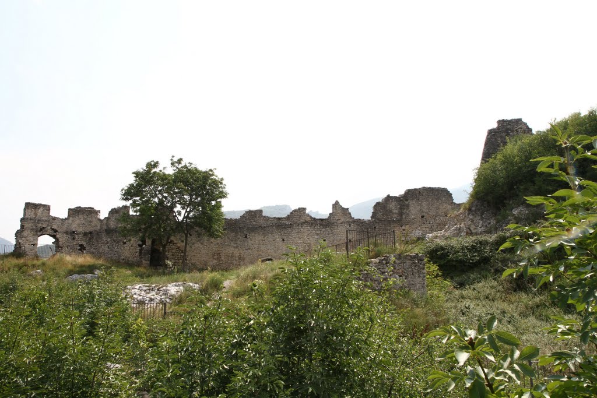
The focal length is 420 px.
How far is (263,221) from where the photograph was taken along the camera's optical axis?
2625cm

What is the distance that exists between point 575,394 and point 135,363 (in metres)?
5.09

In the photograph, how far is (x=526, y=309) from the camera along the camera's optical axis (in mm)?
11352

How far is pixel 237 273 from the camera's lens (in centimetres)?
1839

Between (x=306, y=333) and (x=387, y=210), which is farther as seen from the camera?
(x=387, y=210)

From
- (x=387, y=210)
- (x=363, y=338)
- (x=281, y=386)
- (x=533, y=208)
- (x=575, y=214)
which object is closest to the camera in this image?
(x=575, y=214)

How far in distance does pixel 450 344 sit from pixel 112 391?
14.8 ft

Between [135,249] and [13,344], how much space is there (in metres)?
23.7

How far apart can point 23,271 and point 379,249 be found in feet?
59.2

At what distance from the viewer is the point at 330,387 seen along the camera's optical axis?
398 centimetres

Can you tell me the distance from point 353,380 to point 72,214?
2998 cm

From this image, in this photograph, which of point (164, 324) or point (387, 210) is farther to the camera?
point (387, 210)

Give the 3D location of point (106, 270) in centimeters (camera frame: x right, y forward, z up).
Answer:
(-970, 2131, -359)

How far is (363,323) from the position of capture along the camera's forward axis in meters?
4.75

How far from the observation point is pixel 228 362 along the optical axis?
4.08m

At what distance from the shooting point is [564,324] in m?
2.90

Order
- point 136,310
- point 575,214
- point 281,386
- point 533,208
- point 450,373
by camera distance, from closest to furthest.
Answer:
point 450,373 → point 575,214 → point 281,386 → point 136,310 → point 533,208

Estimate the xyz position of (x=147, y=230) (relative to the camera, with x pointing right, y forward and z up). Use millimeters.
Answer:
(-8231, 22969, -1713)

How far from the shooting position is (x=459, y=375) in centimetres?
211

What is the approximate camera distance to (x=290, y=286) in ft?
14.9

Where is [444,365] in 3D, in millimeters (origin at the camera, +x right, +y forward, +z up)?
(1946, 5625, -2222)

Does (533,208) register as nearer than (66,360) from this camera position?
No

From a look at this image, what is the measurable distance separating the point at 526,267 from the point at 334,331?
227 centimetres
